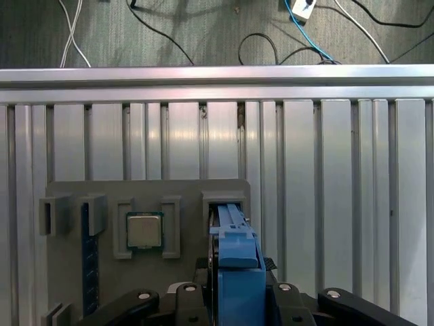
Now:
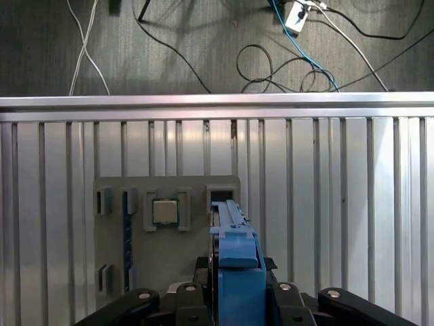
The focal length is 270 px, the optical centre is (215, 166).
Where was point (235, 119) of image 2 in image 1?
[243, 101]
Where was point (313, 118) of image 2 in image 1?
[351, 100]
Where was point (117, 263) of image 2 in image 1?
[78, 302]
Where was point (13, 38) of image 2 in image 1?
out of view
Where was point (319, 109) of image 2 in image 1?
[358, 88]
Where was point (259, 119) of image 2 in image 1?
[276, 100]
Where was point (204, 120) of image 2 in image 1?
[200, 102]
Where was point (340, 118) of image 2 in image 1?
[389, 100]
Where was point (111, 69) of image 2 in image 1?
[101, 60]
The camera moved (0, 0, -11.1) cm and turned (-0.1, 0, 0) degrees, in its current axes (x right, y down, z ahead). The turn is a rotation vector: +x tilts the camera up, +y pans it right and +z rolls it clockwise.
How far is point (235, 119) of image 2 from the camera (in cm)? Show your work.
Same point in image 1: (243, 101)
Lens distortion: small
Without the rotation = (243, 101) rotated by (0.1, 0, 0) degrees = (243, 101)
Parallax in y = 101 - 119 = -18 px
Pixels from centre = 101 - 166 = -65 px
Depth = (focal length × move down - pixels from centre × move ahead) / parallax = (270 × 0 - (-65) × (-11.1)) / (-18) = (0 - 721.5) / (-18) = -721.5 / (-18) = 40.1 cm
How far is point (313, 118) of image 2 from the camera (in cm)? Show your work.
Same point in image 1: (351, 100)
Lens distortion: small
Without the rotation = (351, 100) rotated by (0.1, 0, 0) degrees = (351, 100)
Parallax in x = 351 - 313 = 38 px
Pixels from centre = 351 - 215 = 136 px
Depth = (focal length × move right - pixels from centre × move ahead) / parallax = (270 × 0 - 136 × (-11.1)) / 38 = (0 - (-1509.6)) / 38 = 1509.6 / 38 = 39.7 cm
